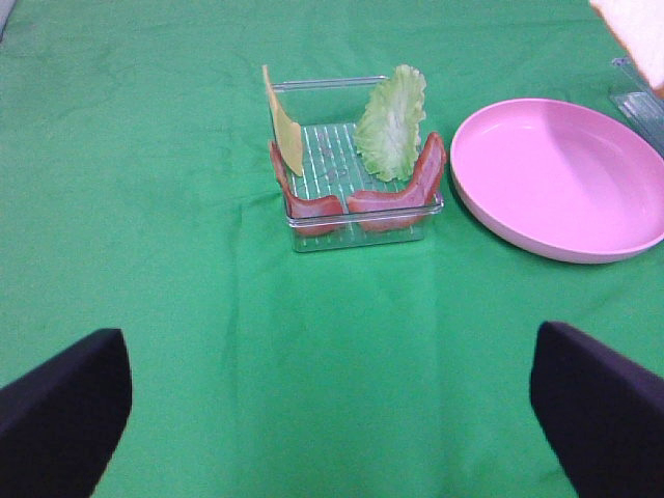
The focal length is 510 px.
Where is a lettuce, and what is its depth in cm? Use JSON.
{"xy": [386, 137], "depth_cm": 49.6}
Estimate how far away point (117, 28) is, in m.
0.667
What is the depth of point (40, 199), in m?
0.474
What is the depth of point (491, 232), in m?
0.474
